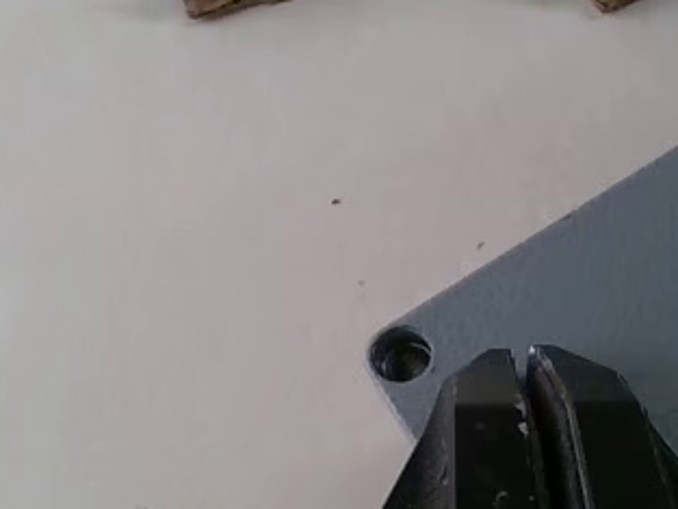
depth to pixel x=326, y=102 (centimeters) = 21.0
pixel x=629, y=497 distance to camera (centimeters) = 6.4
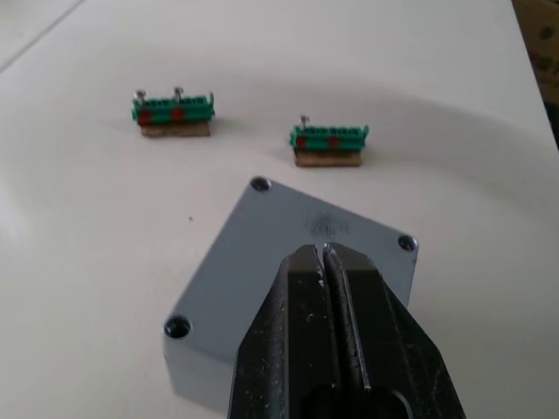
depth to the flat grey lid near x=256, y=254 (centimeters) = 15.1
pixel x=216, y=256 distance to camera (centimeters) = 14.7
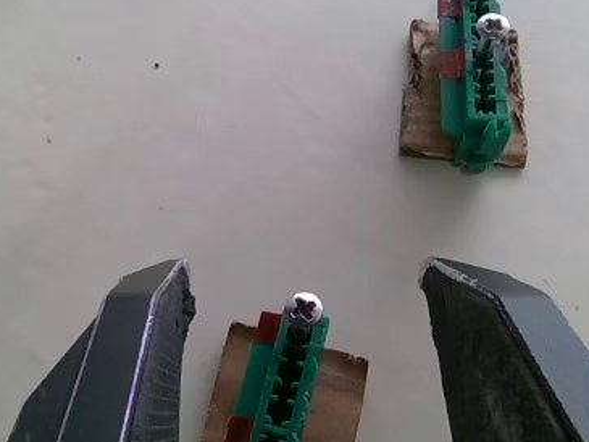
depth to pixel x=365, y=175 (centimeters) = 14.7
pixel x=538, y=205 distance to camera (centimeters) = 14.4
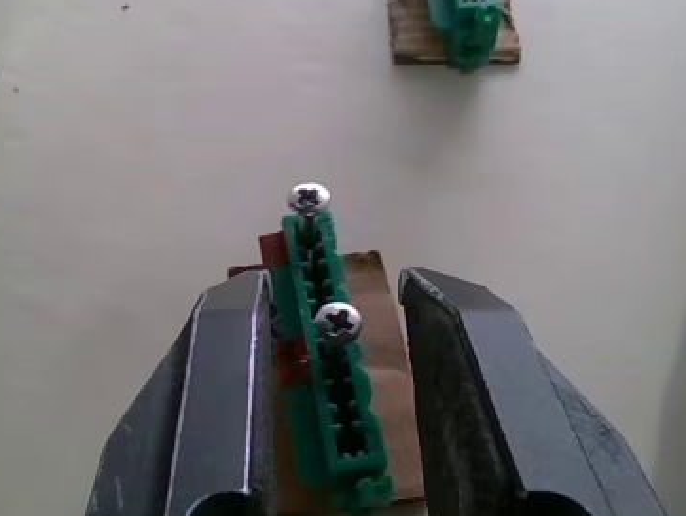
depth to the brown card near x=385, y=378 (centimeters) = 11.8
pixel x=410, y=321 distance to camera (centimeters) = 10.3
